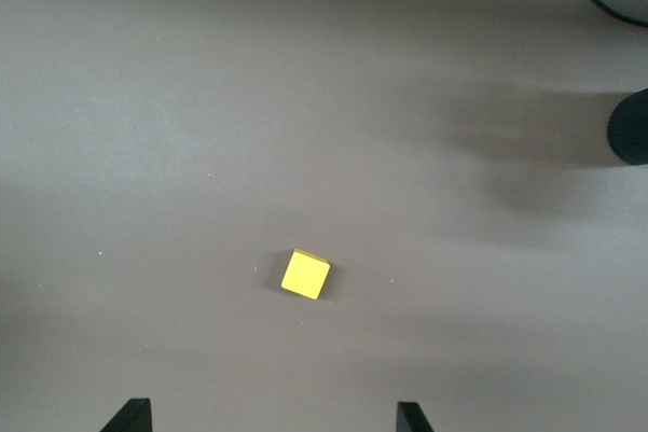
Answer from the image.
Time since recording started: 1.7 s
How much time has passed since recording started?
1.7 seconds
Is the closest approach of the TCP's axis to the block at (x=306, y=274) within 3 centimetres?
yes
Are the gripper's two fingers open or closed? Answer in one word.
Open
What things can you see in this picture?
A yellow block, two dark gripper tips, a dark rounded object and part of a black cable-like curve on a grey surface.
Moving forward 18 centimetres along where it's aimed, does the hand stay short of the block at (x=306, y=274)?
yes
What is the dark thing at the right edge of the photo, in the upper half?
A dark, rounded, cylinder-like object
